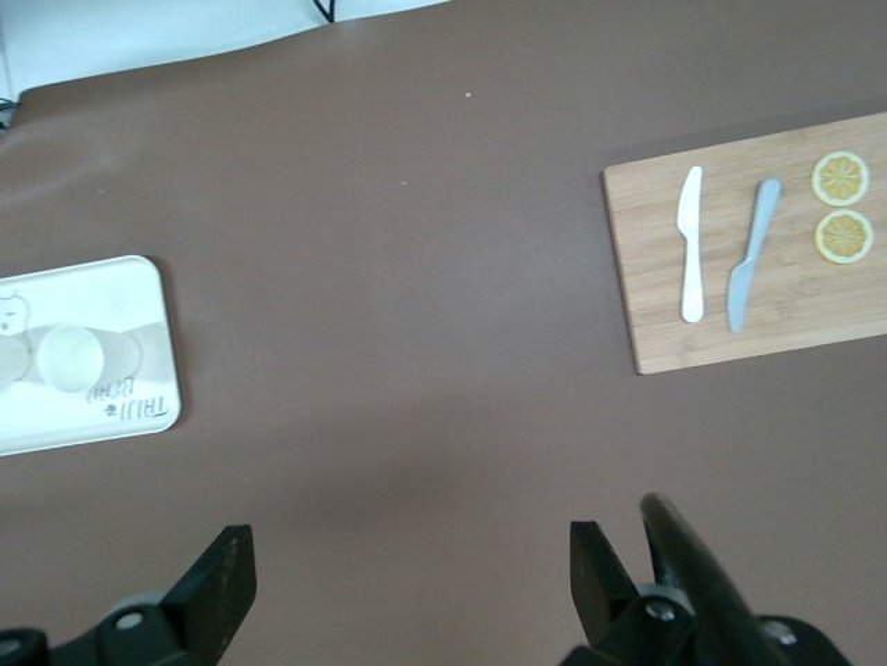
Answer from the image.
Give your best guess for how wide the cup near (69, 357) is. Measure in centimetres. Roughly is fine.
7 centimetres.
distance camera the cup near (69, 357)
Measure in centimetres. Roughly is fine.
60 centimetres.
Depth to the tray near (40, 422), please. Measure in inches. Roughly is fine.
27 inches.
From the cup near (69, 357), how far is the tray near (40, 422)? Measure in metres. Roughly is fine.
0.14 metres.
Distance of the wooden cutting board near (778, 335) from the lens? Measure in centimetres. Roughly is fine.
59 centimetres.
